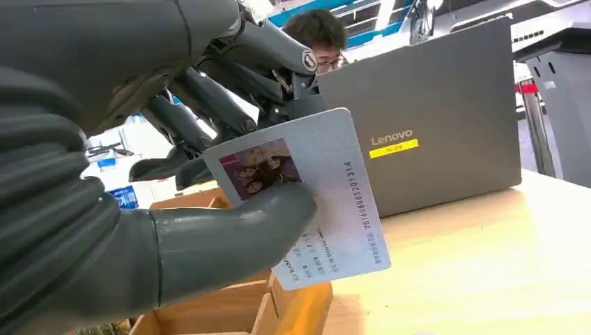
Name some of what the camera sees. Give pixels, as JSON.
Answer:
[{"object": "card", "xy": [336, 188]}]

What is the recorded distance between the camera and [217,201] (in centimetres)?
30.8

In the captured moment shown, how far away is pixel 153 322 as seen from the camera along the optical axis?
0.677 ft

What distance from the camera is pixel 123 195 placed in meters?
0.545

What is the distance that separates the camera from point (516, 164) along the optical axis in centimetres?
42.9
